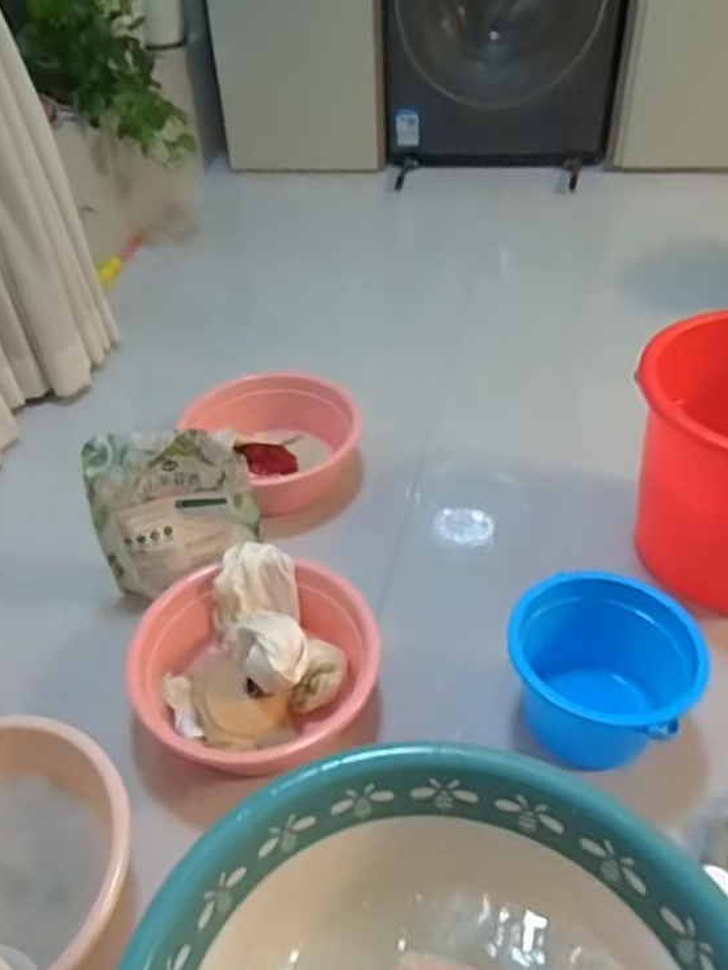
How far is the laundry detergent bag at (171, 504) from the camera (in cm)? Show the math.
Endpoints: (90, 514), (261, 514)
Physical span: about 23.2 cm
Span in pixels = 261 - 90 = 171 px
Focal length: about 800 px
Depth = focal length * physical span / span in pixels = 800 * 23.2 / 171 = 108.5 cm
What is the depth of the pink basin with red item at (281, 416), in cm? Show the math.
Endpoints: (222, 383), (329, 494)
Physical span: about 26.4 cm
Span in pixels = sqrt((329 - 222)^2 + (494 - 383)^2) = 154 px
Depth = focal length * physical span / span in pixels = 800 * 26.4 / 154 = 137.1 cm
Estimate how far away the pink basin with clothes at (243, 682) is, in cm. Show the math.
Endpoints: (125, 658), (380, 658)
Physical span: about 31.8 cm
Span in pixels = 380 - 125 = 255 px
Depth = focal length * physical span / span in pixels = 800 * 31.8 / 255 = 99.8 cm
